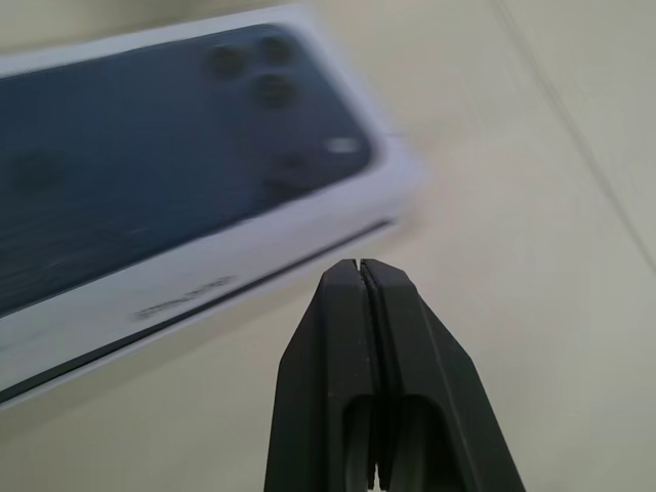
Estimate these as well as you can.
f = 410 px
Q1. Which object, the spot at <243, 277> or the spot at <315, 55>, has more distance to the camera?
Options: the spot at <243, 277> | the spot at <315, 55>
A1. the spot at <315, 55>

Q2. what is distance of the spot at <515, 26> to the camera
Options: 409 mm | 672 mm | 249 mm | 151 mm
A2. 249 mm

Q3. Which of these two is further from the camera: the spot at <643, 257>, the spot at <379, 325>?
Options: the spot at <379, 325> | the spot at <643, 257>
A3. the spot at <643, 257>

